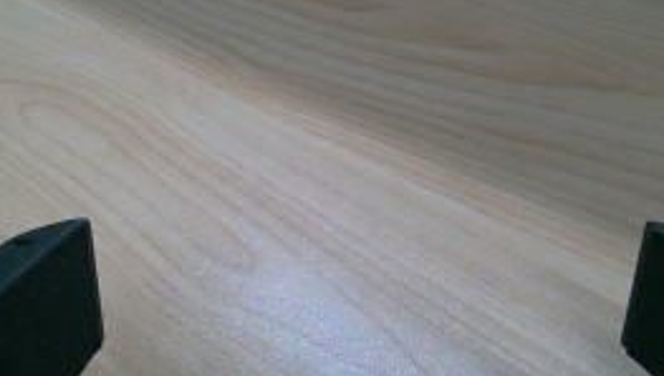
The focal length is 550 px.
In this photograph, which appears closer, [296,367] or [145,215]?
[296,367]

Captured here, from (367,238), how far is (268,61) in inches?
4.90

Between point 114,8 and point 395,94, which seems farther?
point 114,8

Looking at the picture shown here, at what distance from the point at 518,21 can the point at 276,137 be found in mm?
165

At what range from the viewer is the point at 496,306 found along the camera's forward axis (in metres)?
0.167

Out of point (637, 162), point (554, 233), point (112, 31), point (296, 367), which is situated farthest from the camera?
point (112, 31)

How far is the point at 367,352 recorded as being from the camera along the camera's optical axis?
0.154 metres

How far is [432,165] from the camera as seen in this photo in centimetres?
21.6

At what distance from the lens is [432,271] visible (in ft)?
0.579

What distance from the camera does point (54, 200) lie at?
19.8 centimetres

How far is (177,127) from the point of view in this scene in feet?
0.761

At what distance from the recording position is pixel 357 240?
0.186 metres

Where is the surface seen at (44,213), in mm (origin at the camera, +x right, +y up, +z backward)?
(-104, -9, -194)

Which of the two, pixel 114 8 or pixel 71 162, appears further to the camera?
pixel 114 8

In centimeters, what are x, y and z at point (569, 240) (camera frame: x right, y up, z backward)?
(8.0, -1.8, -18.8)

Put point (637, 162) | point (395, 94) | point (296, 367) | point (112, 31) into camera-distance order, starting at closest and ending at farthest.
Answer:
1. point (296, 367)
2. point (637, 162)
3. point (395, 94)
4. point (112, 31)

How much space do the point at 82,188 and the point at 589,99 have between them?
0.219 m

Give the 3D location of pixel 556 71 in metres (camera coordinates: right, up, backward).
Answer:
(0.108, 0.056, -0.269)

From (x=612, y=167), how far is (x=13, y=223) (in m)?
0.224

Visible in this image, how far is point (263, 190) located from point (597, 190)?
124 mm

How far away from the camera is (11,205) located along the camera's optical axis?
0.196m

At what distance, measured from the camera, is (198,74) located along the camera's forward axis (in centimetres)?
26.4

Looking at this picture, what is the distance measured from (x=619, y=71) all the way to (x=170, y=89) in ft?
0.705
